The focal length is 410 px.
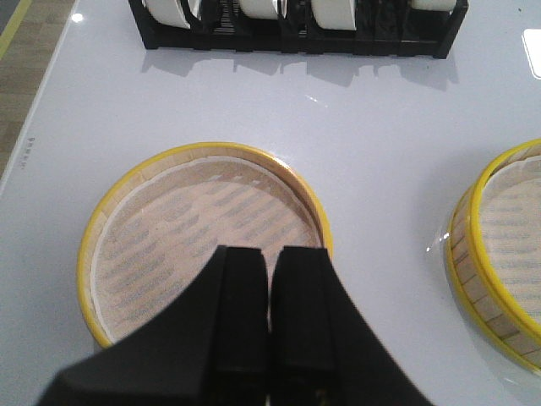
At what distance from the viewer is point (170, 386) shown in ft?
0.204

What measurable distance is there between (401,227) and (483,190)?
0.084 meters

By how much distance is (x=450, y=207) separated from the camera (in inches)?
17.31

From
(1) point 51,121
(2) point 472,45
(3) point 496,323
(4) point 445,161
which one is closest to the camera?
(3) point 496,323

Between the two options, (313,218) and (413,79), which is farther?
(413,79)

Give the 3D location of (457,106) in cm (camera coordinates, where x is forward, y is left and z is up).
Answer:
(50.6, -22.6, 9.4)

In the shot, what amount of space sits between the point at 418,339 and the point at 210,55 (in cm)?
42.0

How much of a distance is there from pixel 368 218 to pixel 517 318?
0.159m

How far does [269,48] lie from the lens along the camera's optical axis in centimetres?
55.5

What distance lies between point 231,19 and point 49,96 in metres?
0.254

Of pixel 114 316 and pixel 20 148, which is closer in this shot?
pixel 114 316

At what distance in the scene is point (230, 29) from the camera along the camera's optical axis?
21.71 inches

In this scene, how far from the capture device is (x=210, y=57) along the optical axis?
0.557m

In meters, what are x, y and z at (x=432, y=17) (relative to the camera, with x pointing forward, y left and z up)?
(0.526, -0.203, 0.210)

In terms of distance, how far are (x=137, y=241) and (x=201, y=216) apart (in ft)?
0.216

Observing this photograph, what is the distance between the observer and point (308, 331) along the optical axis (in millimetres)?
80

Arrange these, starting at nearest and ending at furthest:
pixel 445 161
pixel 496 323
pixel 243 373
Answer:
pixel 243 373 < pixel 496 323 < pixel 445 161

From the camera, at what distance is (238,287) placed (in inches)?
3.71

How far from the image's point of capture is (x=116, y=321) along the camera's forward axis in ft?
1.150

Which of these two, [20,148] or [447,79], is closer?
[20,148]

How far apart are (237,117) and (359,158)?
0.508ft

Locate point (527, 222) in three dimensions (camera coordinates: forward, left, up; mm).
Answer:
(397, -243, -36)

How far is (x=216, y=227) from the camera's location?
1.360 ft
